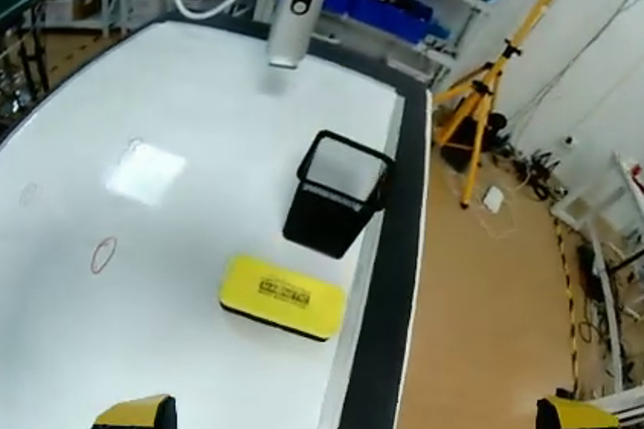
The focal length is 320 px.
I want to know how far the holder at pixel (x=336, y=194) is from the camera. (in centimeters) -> Roughly 26.1 cm.
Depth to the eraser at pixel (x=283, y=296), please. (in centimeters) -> Roughly 27.6 cm.
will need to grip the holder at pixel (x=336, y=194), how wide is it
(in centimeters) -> Roughly 7.2 cm.
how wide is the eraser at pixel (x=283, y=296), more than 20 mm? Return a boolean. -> True
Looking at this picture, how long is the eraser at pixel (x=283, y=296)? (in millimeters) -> Roughly 114 mm.
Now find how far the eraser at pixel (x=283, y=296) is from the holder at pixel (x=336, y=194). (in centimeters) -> Roughly 10.0 cm.
